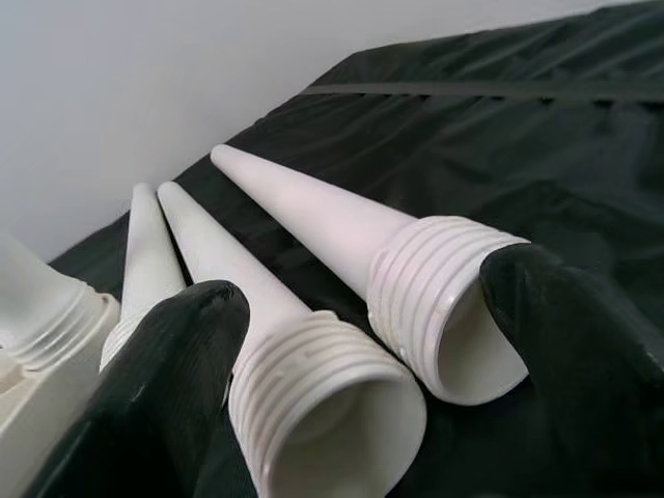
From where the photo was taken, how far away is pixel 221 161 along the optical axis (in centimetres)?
47.9

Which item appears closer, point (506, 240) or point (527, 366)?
point (527, 366)

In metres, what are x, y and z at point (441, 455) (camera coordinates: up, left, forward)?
(-0.064, -0.033, 0.124)

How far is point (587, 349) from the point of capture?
66 mm

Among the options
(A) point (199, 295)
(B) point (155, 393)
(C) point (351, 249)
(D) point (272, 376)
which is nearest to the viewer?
(B) point (155, 393)

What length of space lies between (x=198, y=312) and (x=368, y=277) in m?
0.086

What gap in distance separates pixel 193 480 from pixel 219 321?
2.8 centimetres

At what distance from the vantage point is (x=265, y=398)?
0.370 feet

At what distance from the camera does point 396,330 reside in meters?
0.128

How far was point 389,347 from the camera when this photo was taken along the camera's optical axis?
13.9 centimetres

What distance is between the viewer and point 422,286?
0.119 m

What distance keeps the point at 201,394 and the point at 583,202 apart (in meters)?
0.176

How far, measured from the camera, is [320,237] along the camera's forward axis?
0.689 ft

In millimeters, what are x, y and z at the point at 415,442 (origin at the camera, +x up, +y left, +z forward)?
(-60, -25, 126)

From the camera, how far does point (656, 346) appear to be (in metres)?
0.058

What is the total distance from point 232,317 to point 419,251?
64mm

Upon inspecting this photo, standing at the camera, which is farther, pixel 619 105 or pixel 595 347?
pixel 619 105

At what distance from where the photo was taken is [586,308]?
0.067 meters

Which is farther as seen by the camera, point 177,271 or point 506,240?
point 177,271

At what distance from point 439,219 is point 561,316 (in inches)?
2.95

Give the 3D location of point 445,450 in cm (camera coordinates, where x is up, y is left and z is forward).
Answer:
(-6.2, -3.4, 12.4)

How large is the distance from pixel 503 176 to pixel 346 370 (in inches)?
6.35

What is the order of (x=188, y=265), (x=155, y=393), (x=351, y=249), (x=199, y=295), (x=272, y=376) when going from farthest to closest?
(x=188, y=265) → (x=351, y=249) → (x=272, y=376) → (x=199, y=295) → (x=155, y=393)
